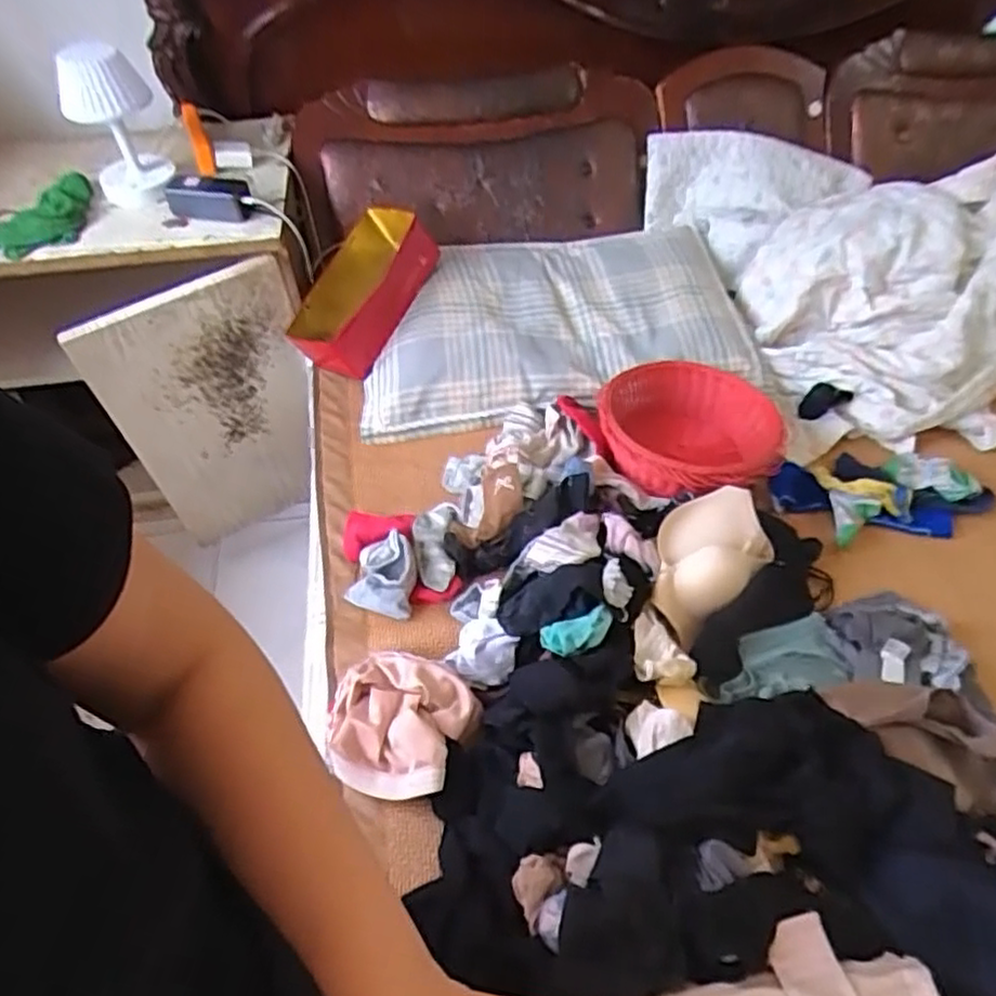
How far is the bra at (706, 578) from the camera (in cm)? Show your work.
Edges: (753, 499), (655, 605)
True span ≈ 19.2 cm
Span in pixels = √((753 - 655)² + (605 - 499)²) = 144 px
Focal length ≈ 730 px
Distance = focal length × true span / span in pixels = 730 × 19.2 / 144 = 97.3 cm
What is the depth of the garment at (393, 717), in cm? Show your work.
Edges: (327, 723), (476, 723)
True span ≈ 17.7 cm
Span in pixels = 476 - 327 = 149 px
Distance = focal length × true span / span in pixels = 730 × 17.7 / 149 = 86.7 cm
